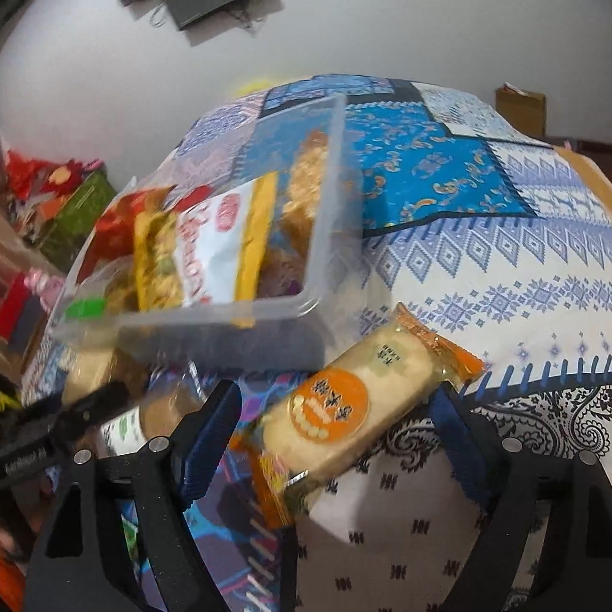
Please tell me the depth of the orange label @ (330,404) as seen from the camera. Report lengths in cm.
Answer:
approx. 10.4 cm
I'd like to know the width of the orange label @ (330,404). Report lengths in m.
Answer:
approx. 0.030 m
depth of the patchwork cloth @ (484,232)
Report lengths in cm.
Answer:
approx. 14.9 cm
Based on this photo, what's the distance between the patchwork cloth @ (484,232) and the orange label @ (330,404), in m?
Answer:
approx. 0.128 m
